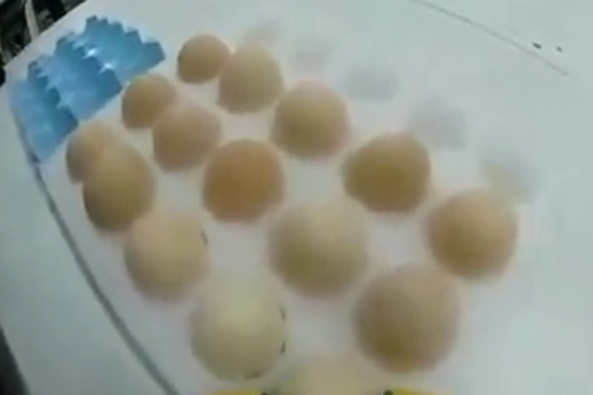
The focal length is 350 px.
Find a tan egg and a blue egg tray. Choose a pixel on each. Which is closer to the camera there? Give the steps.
Tan egg: pixel (388, 170), depth: about 16.3 cm
Blue egg tray: pixel (65, 87), depth: about 24.0 cm
Compare the depths: 16.3 < 24.0
Answer: tan egg
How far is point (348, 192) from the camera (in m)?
0.17
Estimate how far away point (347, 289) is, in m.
0.15
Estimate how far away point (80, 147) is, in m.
0.18
